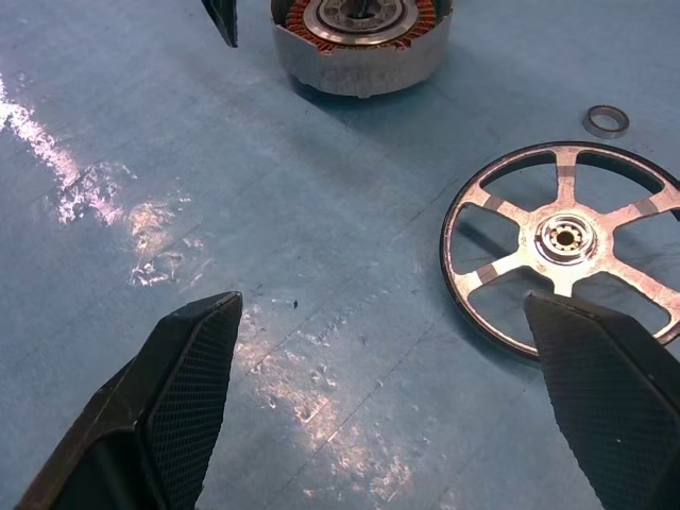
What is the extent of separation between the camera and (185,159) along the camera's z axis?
0.213 m

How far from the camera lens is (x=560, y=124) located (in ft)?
0.703

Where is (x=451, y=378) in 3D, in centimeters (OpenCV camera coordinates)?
(4.2, 4.5, 15.4)

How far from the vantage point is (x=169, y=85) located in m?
0.242

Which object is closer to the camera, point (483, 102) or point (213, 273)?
point (213, 273)

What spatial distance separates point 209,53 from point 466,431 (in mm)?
247

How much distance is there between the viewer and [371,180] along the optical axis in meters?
0.202

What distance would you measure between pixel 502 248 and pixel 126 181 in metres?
0.181

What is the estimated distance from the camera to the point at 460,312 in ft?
0.545

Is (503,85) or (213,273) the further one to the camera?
(503,85)

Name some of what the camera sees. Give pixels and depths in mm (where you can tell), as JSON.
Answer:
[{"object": "small ring", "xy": [607, 120]}, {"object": "spoked rotor", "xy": [563, 239], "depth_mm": 156}]

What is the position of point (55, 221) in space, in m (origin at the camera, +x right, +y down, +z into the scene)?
(-0.133, -0.016, 0.197)

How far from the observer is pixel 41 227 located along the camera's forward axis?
0.196m

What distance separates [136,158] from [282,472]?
167 mm

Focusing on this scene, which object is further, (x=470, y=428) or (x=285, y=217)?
(x=285, y=217)

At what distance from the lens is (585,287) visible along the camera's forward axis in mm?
170

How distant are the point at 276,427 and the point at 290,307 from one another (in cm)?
4.6

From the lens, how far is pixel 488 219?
189 millimetres
